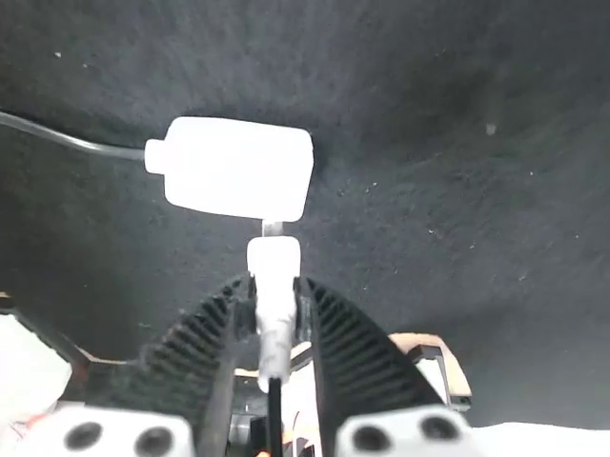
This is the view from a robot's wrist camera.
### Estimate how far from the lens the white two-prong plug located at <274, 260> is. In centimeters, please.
about 13.2 centimeters

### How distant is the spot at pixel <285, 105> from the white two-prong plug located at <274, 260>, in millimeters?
about 55 millimeters

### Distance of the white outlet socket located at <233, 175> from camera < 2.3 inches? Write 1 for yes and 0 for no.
0

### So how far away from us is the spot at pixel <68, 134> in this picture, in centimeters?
about 15.5 centimeters

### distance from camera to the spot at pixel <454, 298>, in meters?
about 0.218 meters

